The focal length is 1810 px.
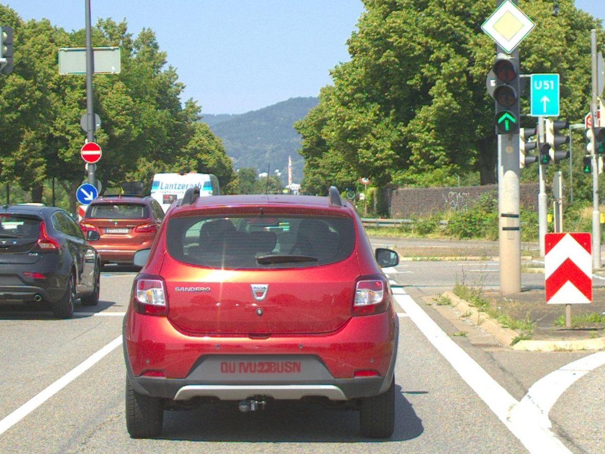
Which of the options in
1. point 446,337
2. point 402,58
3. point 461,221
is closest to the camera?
point 446,337

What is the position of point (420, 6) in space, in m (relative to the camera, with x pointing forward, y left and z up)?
(78.16, -5.11, 9.47)

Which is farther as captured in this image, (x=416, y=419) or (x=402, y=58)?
(x=402, y=58)

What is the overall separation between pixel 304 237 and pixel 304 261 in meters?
0.18

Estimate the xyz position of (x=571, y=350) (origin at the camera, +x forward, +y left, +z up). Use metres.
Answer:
(17.95, -2.67, -1.22)

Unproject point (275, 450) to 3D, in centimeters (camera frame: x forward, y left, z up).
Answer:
(1097, 16, -135)

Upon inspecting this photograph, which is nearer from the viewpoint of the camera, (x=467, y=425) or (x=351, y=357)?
(x=351, y=357)

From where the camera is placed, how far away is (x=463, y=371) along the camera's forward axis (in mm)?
15888

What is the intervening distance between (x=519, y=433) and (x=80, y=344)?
8.02 metres

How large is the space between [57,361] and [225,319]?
6.45 metres

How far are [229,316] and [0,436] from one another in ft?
6.27

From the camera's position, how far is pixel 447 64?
7727cm

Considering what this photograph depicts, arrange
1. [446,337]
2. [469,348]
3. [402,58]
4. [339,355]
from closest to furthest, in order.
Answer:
[339,355] → [469,348] → [446,337] → [402,58]

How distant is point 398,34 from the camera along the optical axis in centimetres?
7828

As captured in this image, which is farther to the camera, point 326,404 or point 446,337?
point 446,337

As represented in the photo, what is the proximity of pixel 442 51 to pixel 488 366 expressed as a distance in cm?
6292

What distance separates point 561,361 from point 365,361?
6.61m

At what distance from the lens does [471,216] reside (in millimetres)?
65613

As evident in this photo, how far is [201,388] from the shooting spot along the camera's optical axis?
10.6 metres

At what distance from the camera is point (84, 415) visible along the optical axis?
41.7 feet

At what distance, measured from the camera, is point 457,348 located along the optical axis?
18534mm

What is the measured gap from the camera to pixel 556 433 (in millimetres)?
11804

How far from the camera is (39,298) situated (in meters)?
21.9
